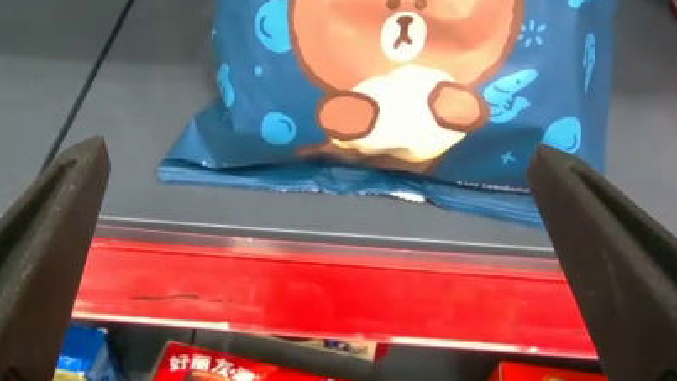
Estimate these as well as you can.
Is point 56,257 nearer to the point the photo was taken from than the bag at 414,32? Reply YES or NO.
YES
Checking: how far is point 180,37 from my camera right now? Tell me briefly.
30.0 centimetres from the camera.
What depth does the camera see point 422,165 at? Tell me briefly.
That's 20.5 centimetres.
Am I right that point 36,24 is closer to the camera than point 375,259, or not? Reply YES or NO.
NO
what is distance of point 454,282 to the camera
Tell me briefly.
Somewhere near 21.6 centimetres.
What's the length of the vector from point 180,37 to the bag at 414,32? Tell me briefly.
Around 16.9 centimetres.
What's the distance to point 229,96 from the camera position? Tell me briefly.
The depth is 20.0 centimetres.
